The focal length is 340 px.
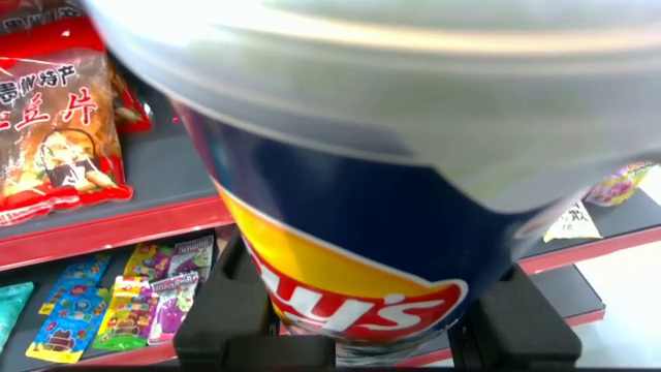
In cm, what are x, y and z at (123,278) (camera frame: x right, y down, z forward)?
(-49.6, 20.3, 79.3)

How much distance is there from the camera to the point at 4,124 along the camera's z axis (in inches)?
17.06

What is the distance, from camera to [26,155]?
0.421 meters

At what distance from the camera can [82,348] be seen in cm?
71.0

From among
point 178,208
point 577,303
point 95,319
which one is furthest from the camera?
point 577,303

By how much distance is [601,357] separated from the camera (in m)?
1.134

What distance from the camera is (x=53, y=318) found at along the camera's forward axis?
0.745 meters

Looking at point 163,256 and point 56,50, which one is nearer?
point 56,50

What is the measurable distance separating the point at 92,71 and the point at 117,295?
537 millimetres

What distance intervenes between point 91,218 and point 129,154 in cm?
11.7

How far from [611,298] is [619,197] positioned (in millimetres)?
658

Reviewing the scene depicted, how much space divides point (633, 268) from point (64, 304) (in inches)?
74.92

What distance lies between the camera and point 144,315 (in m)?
0.733

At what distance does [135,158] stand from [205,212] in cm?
15.8

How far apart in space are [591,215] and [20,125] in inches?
45.05

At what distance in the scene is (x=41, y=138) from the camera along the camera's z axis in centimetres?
41.9

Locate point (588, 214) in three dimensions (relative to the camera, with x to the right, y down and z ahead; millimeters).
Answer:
(650, 53, 842)

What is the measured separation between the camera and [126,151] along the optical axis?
1.637 feet

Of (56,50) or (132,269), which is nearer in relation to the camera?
(56,50)

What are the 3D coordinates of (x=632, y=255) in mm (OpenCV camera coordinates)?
(1222, 253, 1353)

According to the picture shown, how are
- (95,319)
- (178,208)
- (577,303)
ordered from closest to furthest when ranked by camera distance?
(178,208)
(95,319)
(577,303)

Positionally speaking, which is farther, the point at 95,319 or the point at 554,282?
the point at 554,282

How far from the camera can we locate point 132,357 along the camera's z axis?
70.1 cm
